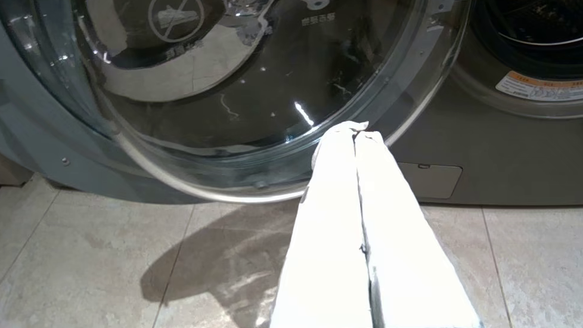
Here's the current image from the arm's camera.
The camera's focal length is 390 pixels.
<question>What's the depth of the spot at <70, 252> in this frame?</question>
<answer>about 87.7cm</answer>
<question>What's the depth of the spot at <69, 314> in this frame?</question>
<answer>about 79.0cm</answer>
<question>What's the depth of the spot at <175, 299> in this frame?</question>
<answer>about 79.9cm</answer>
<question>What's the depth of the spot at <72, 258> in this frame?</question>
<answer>about 86.9cm</answer>
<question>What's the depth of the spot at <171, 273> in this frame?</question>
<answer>about 83.6cm</answer>
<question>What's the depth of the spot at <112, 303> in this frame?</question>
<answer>about 80.0cm</answer>
